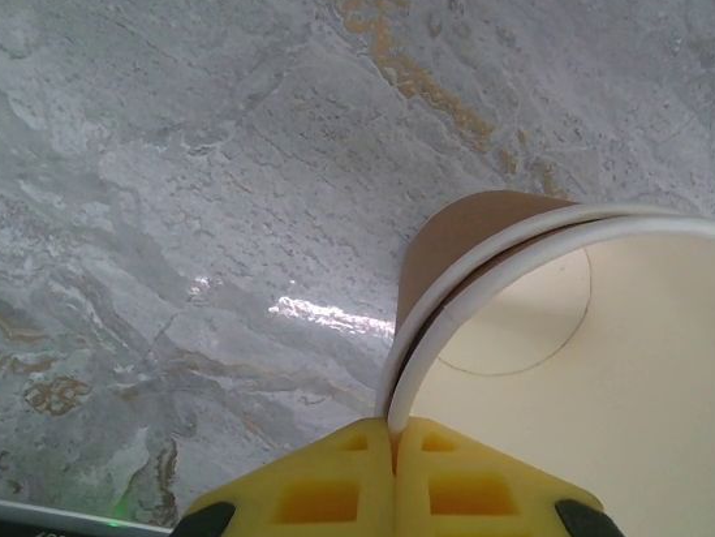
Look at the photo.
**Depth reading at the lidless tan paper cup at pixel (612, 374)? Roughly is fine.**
135 millimeters

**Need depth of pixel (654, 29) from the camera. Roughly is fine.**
161 millimeters

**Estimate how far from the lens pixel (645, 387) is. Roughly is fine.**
126 millimeters

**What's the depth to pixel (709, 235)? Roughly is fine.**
78 millimeters

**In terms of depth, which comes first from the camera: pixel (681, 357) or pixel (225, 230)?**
Pixel (681, 357)

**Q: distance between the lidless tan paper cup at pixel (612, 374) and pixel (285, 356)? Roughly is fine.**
115 millimeters

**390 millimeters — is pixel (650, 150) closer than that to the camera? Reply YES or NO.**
YES

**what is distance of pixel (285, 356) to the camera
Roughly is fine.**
197 millimeters

